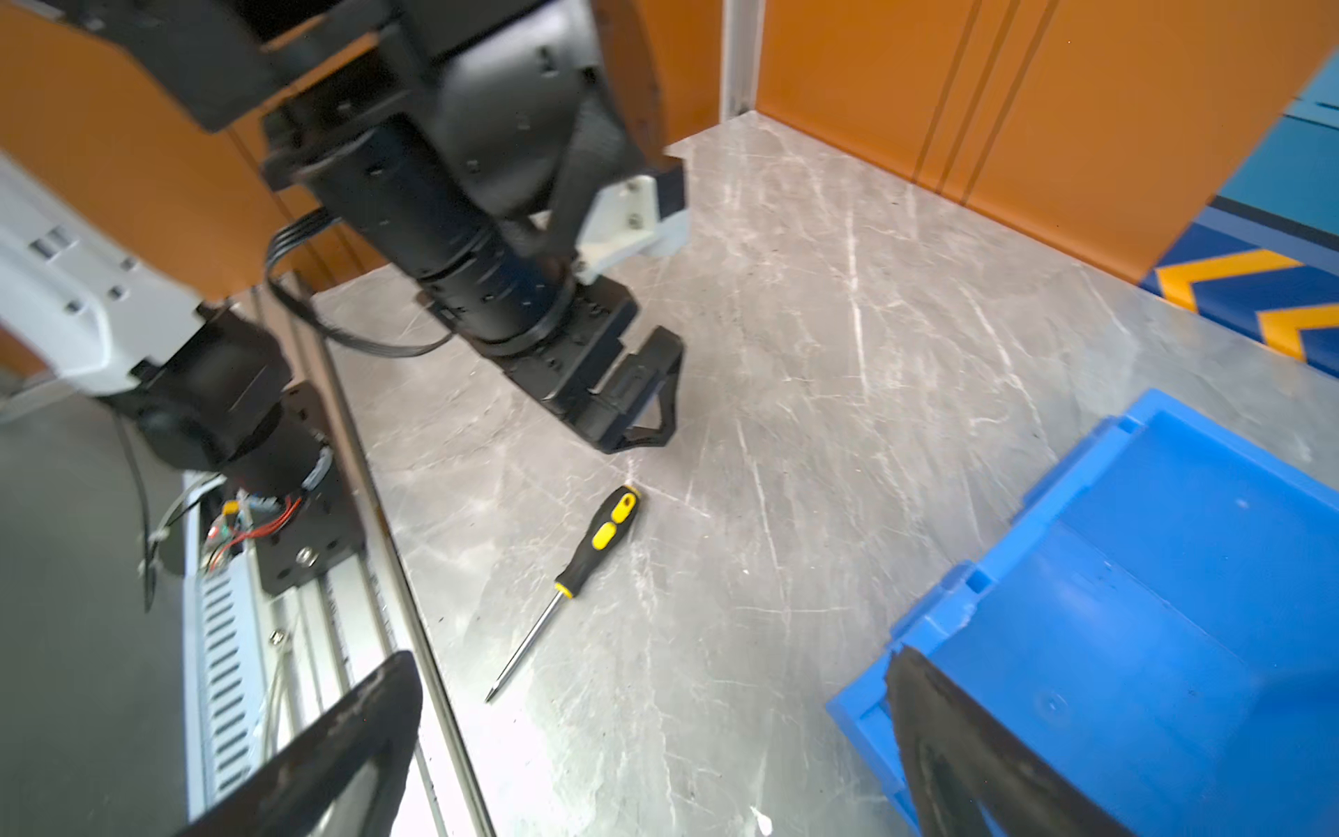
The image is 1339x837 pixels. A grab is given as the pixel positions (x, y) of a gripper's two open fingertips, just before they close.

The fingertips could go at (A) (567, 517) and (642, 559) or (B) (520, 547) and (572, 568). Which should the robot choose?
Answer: A

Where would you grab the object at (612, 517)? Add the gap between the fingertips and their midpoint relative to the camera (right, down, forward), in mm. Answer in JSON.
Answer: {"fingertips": [[575, 530], [621, 562]], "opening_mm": 42, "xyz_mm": [-41, 95, 337]}

